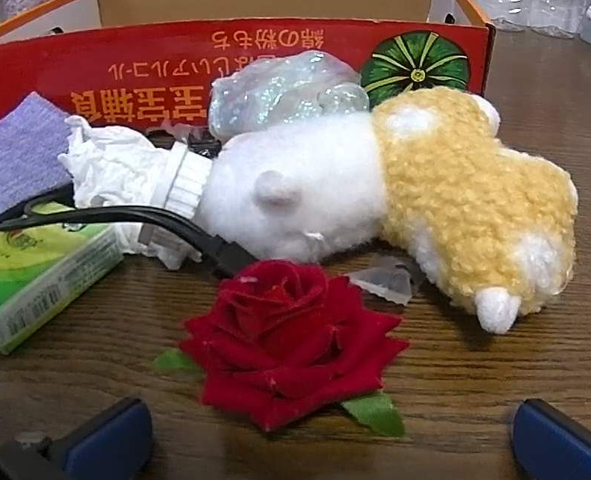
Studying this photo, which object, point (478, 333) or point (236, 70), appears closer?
point (478, 333)

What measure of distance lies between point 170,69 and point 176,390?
0.187 metres

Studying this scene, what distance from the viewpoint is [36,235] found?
0.673ft

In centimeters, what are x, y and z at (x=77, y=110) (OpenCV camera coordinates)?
(-13.1, -7.8, 30.9)

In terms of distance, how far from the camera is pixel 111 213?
0.192 m

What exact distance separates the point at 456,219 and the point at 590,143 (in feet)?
0.664

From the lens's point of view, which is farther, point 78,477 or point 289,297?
point 289,297

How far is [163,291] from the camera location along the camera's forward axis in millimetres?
207

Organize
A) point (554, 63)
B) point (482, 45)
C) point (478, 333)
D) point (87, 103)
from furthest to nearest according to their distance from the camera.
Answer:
point (554, 63) > point (87, 103) > point (482, 45) > point (478, 333)

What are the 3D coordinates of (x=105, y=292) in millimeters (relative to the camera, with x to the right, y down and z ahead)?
(-74, 20, 208)

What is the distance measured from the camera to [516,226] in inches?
6.25

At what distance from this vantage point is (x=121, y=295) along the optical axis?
0.207 m

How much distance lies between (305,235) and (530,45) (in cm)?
44.5

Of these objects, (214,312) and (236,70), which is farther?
(236,70)

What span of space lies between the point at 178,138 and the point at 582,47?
1.500 feet

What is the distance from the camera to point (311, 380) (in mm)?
139

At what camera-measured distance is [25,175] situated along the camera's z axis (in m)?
0.238

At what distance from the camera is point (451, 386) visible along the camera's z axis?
163 mm

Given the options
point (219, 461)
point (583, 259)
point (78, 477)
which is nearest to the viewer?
point (78, 477)

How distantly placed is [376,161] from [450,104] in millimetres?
38

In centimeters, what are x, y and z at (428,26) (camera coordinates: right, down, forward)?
(6.6, -10.9, 26.2)

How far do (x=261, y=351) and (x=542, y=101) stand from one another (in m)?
0.322

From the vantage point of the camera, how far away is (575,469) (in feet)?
0.295
